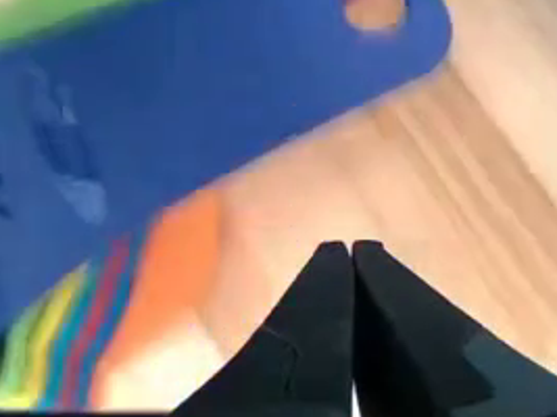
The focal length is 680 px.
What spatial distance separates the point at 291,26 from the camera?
108 millimetres

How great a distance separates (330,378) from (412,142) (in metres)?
0.111

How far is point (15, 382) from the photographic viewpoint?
0.132 metres

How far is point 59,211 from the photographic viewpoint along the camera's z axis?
0.373ft

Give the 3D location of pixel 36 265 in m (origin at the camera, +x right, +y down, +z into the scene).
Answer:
(-0.041, 0.009, 0.116)

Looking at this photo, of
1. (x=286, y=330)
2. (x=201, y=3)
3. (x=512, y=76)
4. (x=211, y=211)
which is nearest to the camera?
(x=286, y=330)

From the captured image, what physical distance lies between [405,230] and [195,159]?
2.96 inches

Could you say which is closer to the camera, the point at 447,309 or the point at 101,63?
the point at 447,309

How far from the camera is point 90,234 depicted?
0.113 m

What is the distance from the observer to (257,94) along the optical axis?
11.0cm

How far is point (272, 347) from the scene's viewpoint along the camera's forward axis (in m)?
0.072

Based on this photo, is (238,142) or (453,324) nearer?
(453,324)

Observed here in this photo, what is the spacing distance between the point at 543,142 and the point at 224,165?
0.285ft

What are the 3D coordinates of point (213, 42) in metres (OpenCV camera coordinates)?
(-0.010, -0.027, 0.109)

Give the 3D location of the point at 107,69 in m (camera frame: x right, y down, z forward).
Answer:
(-0.028, -0.023, 0.111)

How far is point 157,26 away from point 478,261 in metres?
0.098

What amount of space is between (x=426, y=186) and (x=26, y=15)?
0.100 m

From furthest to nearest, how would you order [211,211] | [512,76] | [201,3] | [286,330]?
[211,211] > [512,76] > [201,3] > [286,330]

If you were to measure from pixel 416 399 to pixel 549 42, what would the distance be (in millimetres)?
117

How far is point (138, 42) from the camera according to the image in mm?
110

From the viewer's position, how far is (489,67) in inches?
6.37

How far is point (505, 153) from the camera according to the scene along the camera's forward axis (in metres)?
0.162

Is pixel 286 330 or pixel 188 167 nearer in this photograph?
pixel 286 330
